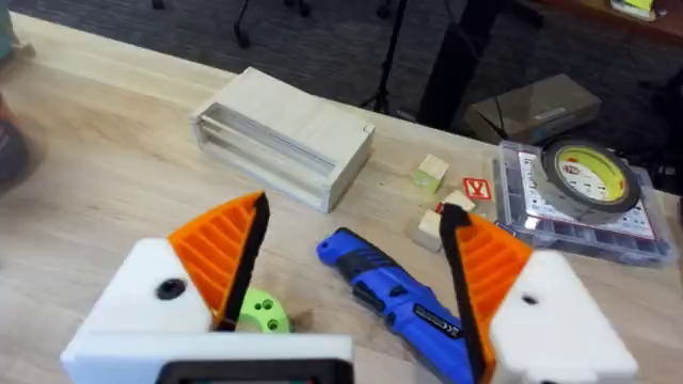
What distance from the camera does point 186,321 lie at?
0.112 m

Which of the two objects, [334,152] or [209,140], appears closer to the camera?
[334,152]

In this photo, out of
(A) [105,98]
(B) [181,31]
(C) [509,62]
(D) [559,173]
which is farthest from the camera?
(C) [509,62]

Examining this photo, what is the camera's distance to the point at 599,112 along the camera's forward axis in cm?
204.4

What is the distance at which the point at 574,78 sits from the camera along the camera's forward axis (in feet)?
7.228

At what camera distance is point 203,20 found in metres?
2.118

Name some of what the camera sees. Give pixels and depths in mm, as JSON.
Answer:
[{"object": "screwdriver", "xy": [397, 296], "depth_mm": 360}, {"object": "tape roll", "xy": [587, 187], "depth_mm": 468}]

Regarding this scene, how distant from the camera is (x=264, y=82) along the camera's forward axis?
48.4 cm

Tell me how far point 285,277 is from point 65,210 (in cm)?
24.3

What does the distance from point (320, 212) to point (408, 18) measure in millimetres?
2250

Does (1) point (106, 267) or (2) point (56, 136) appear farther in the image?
(2) point (56, 136)

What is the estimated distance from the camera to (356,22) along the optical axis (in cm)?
227.8

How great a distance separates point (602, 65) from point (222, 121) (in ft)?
8.429

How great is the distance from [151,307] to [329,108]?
0.380 m

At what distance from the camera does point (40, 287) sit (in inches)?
14.18

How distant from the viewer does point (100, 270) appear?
0.376 meters

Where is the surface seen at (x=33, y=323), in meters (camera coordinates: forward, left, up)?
(0.342, 0.274, -0.121)

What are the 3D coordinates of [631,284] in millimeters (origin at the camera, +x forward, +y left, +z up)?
(439, -321, -111)
